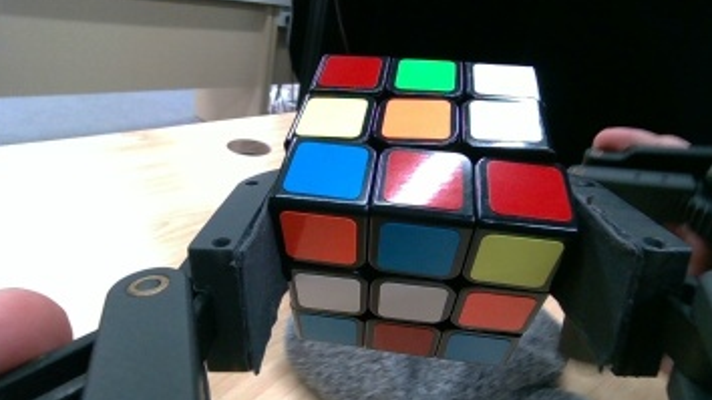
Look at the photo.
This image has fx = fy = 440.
### how wide would u say the colour-tiled puzzle cube is
Give it in centimeters.
5.9 centimetres

### how long the colour-tiled puzzle cube is (centimeters)?
8.5 centimetres

### Is the colour-tiled puzzle cube nearer the camera than the grey knitted cloth, or is it the reverse?
The colour-tiled puzzle cube

